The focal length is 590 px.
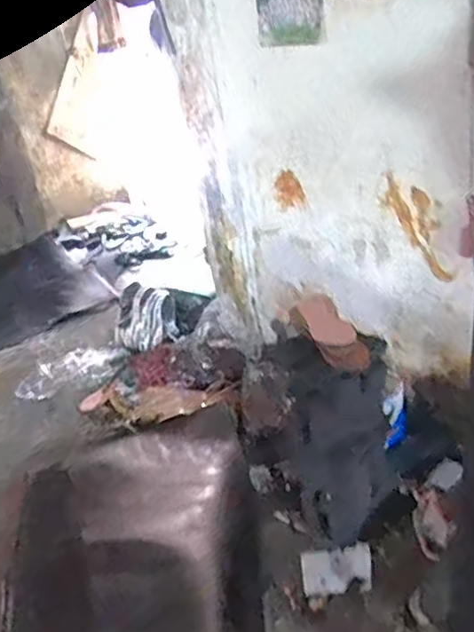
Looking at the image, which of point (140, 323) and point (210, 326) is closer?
point (210, 326)

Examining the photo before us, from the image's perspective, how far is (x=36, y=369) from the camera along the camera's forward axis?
2.63m

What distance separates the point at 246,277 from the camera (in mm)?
2307

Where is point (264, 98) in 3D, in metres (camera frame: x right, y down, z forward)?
(0.087, -0.703, 1.844)

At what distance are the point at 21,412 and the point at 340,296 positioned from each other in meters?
1.31

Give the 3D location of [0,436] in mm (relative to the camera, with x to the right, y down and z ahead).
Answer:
(-877, 443, 2250)

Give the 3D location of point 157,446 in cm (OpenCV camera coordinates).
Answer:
(-27.1, 44.3, 205.7)

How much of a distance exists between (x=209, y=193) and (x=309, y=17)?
30.63 inches

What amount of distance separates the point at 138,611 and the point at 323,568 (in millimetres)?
501

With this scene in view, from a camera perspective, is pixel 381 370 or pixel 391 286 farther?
pixel 391 286

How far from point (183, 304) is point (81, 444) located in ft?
2.52

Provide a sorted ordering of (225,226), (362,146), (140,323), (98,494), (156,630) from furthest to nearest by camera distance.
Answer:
(140,323), (225,226), (98,494), (362,146), (156,630)

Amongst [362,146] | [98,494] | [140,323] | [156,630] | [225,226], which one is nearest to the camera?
[156,630]

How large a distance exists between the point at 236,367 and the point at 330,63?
1138 millimetres

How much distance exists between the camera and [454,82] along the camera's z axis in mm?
1349

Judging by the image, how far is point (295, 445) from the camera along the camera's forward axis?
1.64 m

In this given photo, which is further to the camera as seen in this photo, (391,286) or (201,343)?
(201,343)

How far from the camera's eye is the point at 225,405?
83.95 inches

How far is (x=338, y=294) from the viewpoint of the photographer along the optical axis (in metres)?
1.96

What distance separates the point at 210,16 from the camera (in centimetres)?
182.1

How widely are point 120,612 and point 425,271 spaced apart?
119.4 centimetres

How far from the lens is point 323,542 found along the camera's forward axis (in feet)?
5.58

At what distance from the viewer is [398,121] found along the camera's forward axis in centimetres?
153.2
